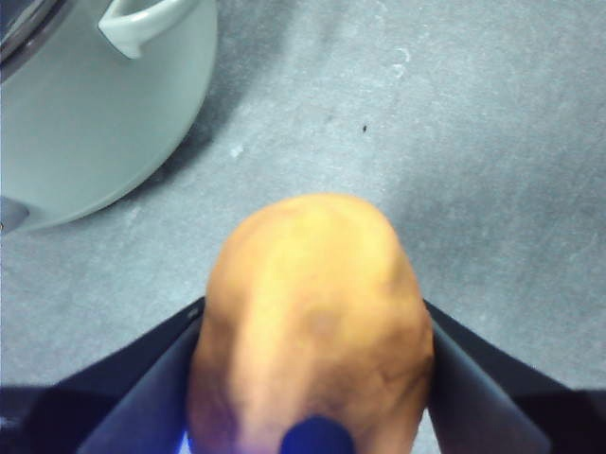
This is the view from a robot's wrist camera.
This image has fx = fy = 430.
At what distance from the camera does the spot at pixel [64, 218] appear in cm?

25.1 cm.

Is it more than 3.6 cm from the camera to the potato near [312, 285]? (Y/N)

Y

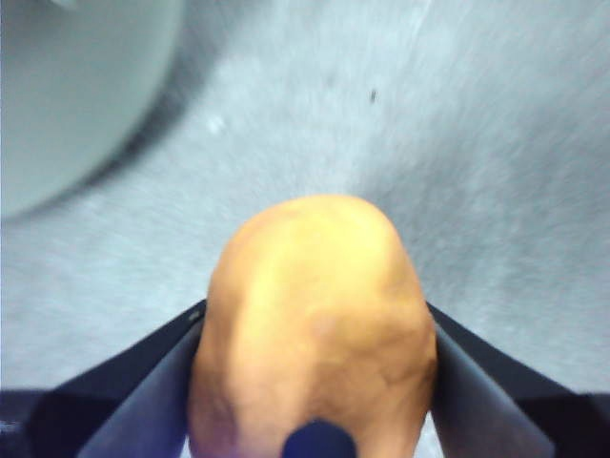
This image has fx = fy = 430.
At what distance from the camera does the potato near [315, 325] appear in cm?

8.4 cm.

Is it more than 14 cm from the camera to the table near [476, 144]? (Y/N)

Y

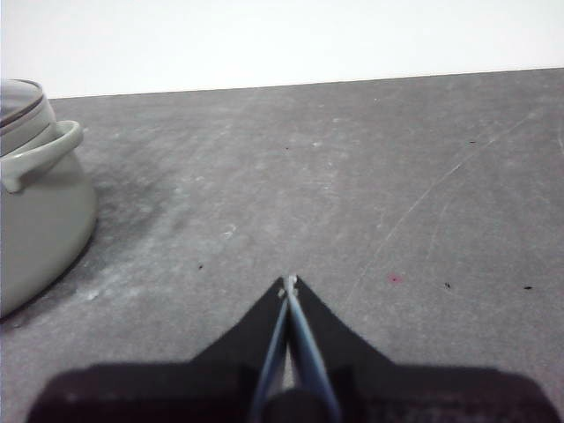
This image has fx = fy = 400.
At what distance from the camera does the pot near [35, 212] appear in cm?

29.2 cm.

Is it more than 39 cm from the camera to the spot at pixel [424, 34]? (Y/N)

Y

